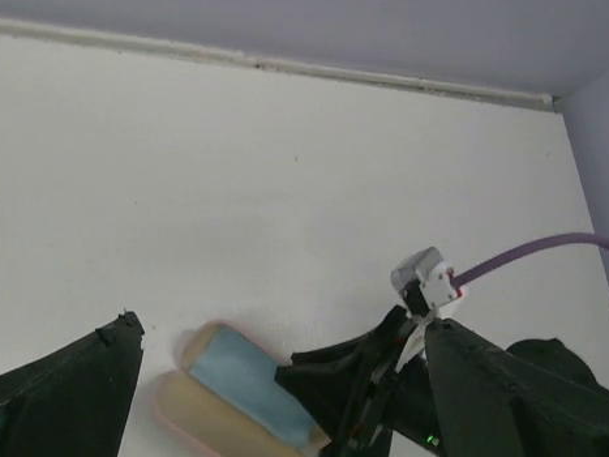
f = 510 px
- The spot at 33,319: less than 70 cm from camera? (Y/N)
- Y
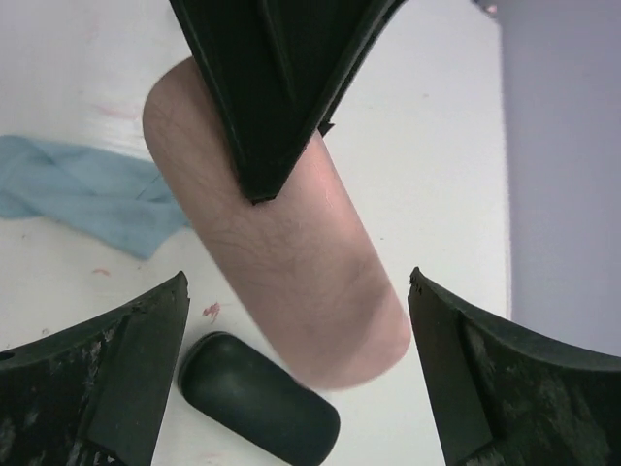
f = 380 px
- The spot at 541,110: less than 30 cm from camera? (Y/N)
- N
